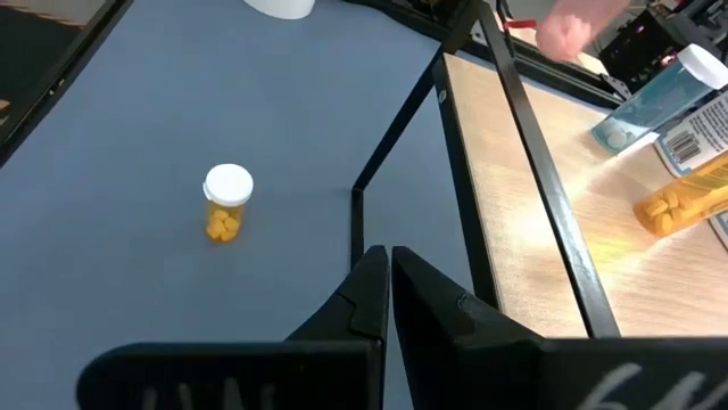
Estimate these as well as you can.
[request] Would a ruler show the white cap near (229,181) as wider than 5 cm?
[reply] no
